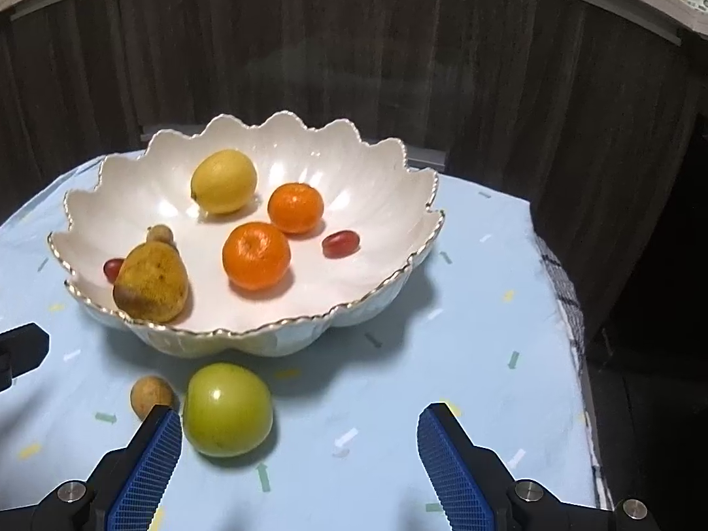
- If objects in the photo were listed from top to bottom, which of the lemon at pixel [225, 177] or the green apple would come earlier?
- The lemon.
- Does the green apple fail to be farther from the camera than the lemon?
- Yes.
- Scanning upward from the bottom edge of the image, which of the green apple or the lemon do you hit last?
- The lemon.
